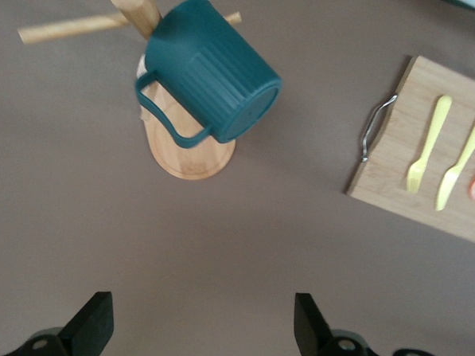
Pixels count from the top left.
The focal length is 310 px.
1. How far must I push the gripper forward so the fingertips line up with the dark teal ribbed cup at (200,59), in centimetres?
Estimated 8.6 centimetres.
